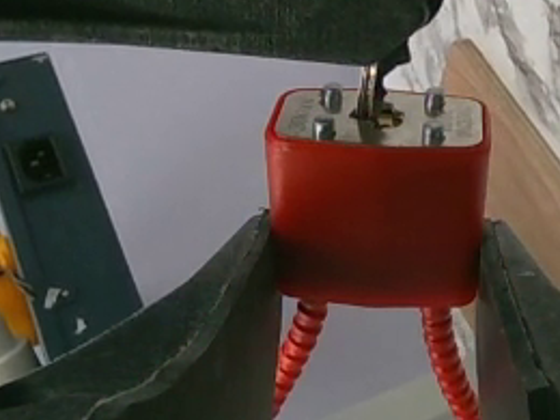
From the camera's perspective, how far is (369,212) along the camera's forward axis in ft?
0.410

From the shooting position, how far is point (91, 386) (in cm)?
8.3

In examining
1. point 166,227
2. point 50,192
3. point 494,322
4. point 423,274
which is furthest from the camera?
point 166,227

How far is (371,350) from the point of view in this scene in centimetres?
76.9

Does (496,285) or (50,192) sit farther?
(50,192)

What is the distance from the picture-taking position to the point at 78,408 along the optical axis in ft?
0.244

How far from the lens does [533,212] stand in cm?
54.0

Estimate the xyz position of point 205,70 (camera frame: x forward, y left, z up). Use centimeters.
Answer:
(74.4, 6.3, 12.2)

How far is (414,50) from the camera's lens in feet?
2.133

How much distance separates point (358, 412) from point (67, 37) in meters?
0.437

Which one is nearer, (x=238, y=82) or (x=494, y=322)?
(x=494, y=322)

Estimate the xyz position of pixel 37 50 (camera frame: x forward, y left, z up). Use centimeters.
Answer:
(70.6, 19.1, 12.9)

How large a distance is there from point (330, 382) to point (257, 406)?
654mm

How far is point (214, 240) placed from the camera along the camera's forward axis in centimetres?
74.1

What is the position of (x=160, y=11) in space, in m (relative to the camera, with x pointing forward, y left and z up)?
(0.118, 0.016, 0.027)

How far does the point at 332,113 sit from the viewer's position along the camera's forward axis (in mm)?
127

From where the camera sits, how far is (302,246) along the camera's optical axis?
13.0cm

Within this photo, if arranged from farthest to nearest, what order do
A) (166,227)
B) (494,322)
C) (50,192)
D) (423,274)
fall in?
(166,227)
(50,192)
(423,274)
(494,322)

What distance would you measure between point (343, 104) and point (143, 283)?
2.005 feet

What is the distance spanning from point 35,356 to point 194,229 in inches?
12.80

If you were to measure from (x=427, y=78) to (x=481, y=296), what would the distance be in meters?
0.544
